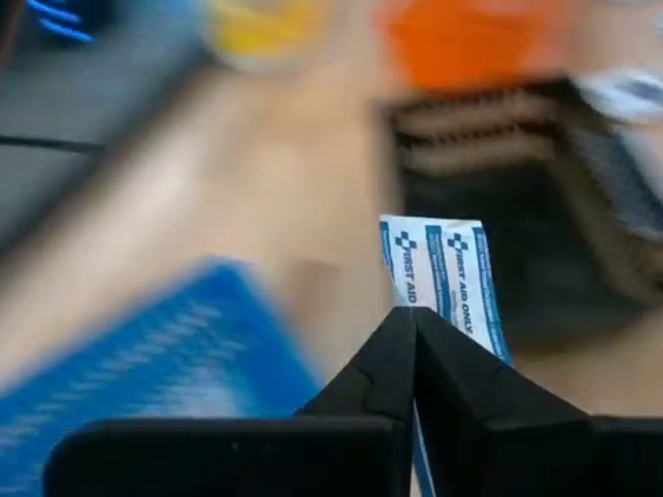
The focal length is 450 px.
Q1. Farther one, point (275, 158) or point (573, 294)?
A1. Point (275, 158).

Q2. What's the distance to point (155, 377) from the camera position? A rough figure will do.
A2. 0.20 metres.

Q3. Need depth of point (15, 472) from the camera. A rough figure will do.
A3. 0.19 metres.

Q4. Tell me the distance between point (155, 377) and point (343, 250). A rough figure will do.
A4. 0.12 metres.

